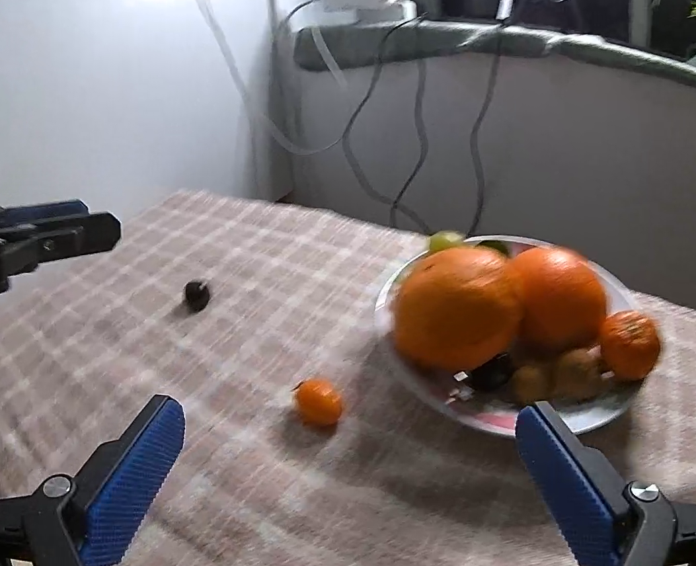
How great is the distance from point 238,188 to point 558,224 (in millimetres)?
526

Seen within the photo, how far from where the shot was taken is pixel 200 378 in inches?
9.93

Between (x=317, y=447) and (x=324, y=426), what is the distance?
1.4 centimetres

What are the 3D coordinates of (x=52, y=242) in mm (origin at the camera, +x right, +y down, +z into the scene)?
(-126, -17, 141)

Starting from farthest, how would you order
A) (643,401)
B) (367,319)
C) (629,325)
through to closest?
(367,319) → (643,401) → (629,325)

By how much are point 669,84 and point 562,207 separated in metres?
0.256

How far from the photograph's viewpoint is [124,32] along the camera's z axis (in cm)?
39.3

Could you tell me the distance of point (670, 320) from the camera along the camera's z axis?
0.253 metres

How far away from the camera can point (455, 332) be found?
185mm

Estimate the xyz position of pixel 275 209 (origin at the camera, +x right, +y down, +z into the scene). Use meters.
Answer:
(-0.081, -0.082, 0.443)

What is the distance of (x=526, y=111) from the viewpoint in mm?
496

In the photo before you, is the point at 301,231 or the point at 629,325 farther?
the point at 301,231

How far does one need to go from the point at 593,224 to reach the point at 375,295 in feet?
1.384

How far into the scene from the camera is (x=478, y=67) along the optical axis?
488mm

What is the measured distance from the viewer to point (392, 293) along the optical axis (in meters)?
0.261

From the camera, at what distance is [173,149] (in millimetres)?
530

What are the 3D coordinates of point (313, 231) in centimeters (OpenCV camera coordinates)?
(-3.3, -5.0, 39.6)

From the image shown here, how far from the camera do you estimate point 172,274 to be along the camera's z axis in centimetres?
35.7

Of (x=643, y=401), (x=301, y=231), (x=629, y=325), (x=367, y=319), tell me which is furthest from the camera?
(x=301, y=231)

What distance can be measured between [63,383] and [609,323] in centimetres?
36.6

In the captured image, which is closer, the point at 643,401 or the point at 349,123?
the point at 643,401

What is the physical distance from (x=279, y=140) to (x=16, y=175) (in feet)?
1.569
